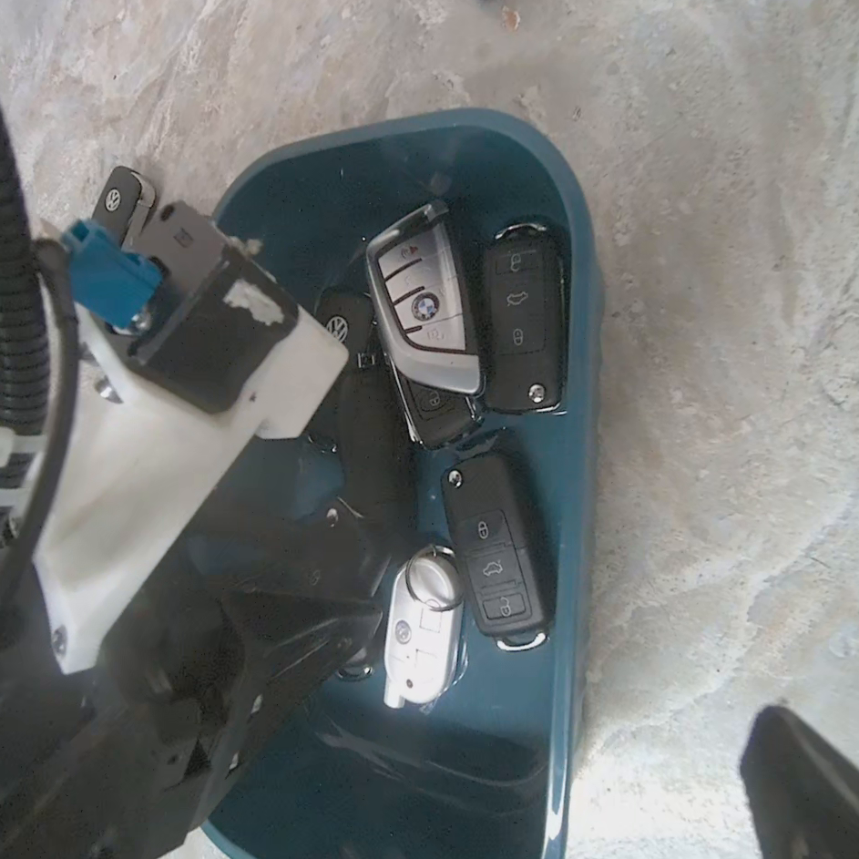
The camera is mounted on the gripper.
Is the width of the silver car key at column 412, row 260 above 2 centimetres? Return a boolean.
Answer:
true
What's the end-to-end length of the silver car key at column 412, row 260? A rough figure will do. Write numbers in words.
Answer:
seven centimetres
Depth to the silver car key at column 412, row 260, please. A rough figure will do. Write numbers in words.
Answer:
twenty-five centimetres
